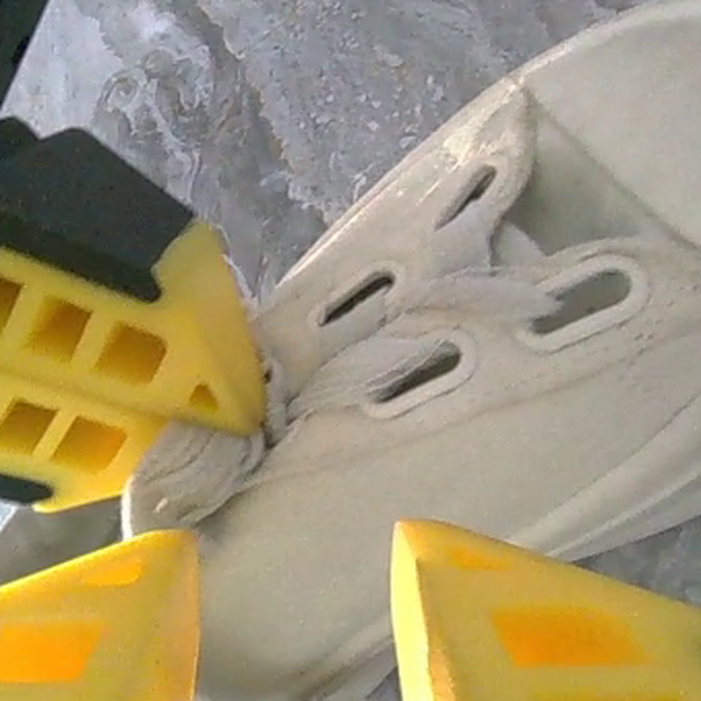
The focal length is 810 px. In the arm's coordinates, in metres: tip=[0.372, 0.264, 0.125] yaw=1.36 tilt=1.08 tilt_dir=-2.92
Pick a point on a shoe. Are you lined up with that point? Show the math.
Shoe: pixel (615, 321)
Spot straight below the gripper: (615, 611)
Error right in the image ~ 0.028 m
Error up in the image ~ 0.040 m
Image right, in the arm's axes = (cos(yaw), sin(yaw)) = (cos(1.36), sin(1.36)) = (0.209, 0.978)
Image up, in the arm's axes = (-sin(yaw), cos(yaw)) = (-0.978, 0.209)
Move = error right * image right + error up * image up = 0.028 * (0.209, 0.978) + 0.040 * (-0.978, 0.209) = (-0.033, 0.036) m
Goal = tip + move = (0.372, 0.264) + (-0.033, 0.036) = (0.339, 0.300) m
Distance to move = sqrt((-0.033)**2 + 0.036**2) = 0.049 m
Lined up (within 0.02 m)? 0.049 >= 0.02, so no
